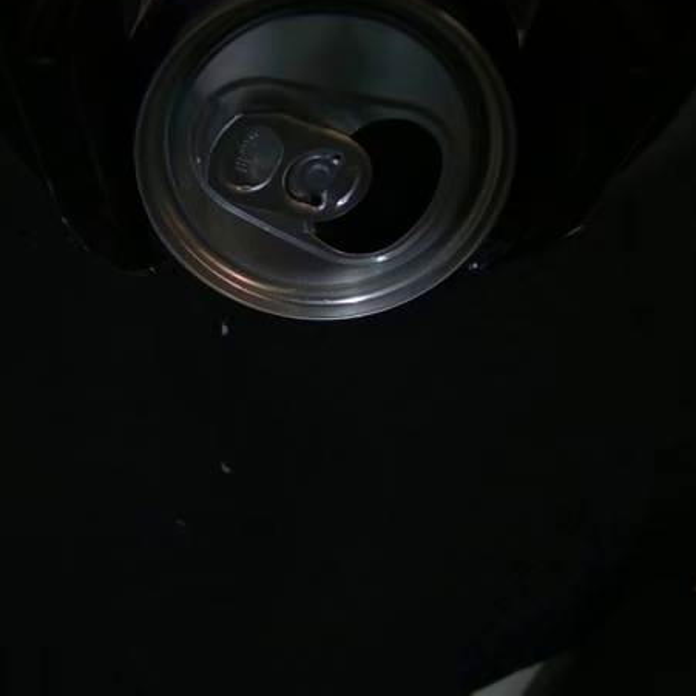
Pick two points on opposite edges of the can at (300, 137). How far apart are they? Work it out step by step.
Physical size ≈ 4.9 cm
Edges: (136, 137), (514, 137)
Apparent size = 514 - 136 = 378 px
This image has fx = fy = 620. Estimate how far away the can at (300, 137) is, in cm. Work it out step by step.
Depth = focal length × physical size / apparent size = 620 × 4.9 / 378 = 8.0 cm
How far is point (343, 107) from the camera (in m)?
0.08
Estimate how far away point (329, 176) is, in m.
0.09
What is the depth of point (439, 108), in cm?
7.8
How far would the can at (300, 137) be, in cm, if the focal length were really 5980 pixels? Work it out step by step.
Depth = focal length × physical size / apparent size = 5980 × 4.9 / 378 = 77.5 cm
